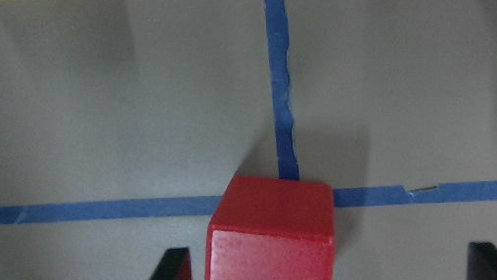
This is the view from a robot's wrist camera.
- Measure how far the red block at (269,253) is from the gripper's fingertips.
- Approx. 2.6 centimeters
